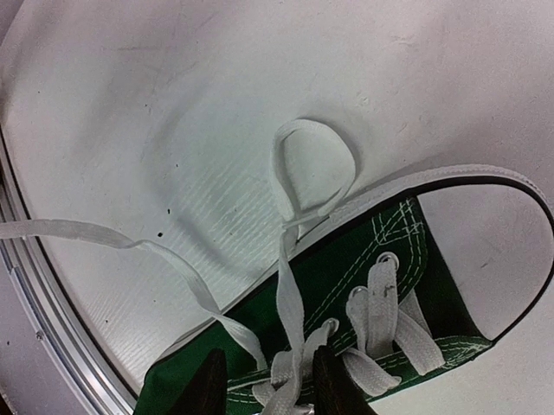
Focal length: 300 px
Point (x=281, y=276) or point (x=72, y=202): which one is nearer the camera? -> Point (x=281, y=276).
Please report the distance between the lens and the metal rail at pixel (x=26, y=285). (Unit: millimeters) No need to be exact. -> 246 millimetres.
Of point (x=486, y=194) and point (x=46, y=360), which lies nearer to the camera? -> Point (x=486, y=194).
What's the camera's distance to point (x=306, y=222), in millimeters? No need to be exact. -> 152 millimetres.
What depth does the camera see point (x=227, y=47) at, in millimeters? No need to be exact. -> 161 millimetres.
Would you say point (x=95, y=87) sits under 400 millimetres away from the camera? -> Yes.
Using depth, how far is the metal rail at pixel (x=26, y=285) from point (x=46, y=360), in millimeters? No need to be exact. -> 91 millimetres.
